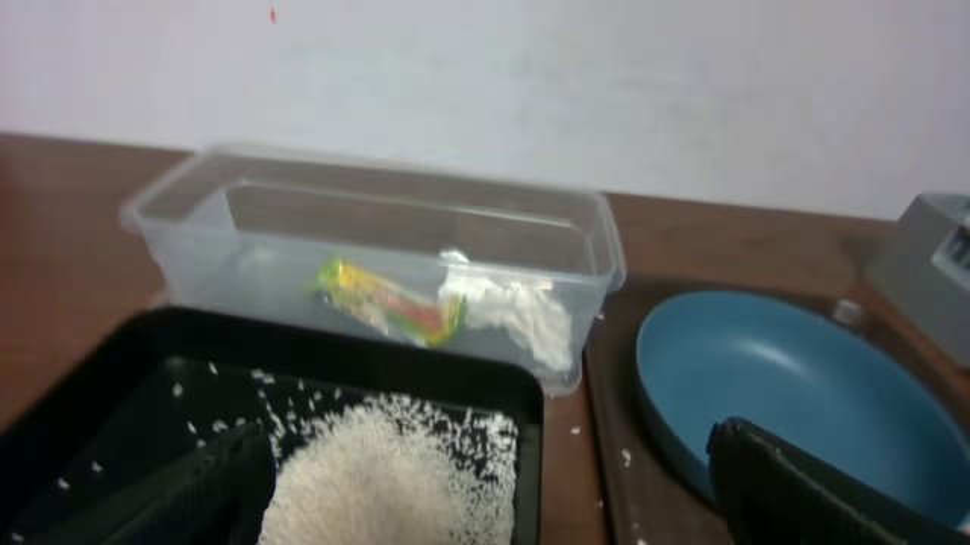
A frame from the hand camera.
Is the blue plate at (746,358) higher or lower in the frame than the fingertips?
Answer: higher
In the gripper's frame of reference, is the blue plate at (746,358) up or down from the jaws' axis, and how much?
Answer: down 163 mm
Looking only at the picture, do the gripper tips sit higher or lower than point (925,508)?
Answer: higher
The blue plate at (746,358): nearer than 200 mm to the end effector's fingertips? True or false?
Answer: false
